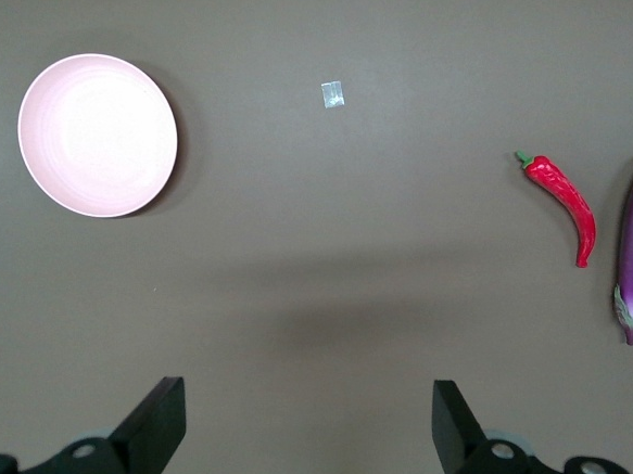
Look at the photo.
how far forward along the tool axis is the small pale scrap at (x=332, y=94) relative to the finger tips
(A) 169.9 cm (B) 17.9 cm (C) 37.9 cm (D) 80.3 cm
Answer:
C
